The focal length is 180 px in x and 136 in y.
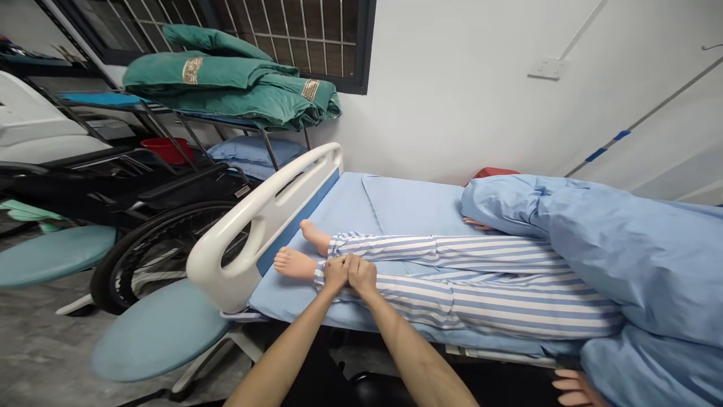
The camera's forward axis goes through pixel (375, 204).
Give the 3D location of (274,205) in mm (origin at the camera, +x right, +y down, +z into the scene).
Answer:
(-271, 4, 473)

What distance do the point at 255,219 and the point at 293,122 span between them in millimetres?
843

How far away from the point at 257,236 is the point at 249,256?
0.205ft

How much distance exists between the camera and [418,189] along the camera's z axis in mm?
1024

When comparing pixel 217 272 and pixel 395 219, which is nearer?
pixel 217 272

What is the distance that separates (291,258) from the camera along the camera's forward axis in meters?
0.420

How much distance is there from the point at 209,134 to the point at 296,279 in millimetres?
1992

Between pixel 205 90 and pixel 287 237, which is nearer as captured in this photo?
pixel 287 237

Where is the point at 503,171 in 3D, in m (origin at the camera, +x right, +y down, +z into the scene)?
(1.081, -0.360, 1.474)

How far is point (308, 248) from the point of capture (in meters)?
0.571

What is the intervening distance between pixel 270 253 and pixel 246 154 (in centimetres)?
110.8

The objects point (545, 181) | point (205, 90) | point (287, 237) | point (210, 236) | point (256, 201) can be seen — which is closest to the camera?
point (210, 236)

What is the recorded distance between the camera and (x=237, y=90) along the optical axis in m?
0.782

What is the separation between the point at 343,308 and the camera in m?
0.453

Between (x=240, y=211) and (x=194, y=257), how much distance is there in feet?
0.413

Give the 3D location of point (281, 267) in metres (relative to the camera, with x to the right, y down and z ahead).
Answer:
(-0.214, 0.188, 0.401)

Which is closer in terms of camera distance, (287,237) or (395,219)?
(287,237)

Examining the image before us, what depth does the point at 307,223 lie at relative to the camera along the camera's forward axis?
48.3 cm

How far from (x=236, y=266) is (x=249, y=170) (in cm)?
118.2

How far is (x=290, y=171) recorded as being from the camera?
0.505 metres

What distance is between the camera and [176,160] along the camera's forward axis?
140.6 centimetres

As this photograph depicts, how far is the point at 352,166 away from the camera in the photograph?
1.671m

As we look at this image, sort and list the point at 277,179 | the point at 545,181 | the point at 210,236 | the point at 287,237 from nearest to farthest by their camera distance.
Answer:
the point at 210,236 → the point at 277,179 → the point at 287,237 → the point at 545,181
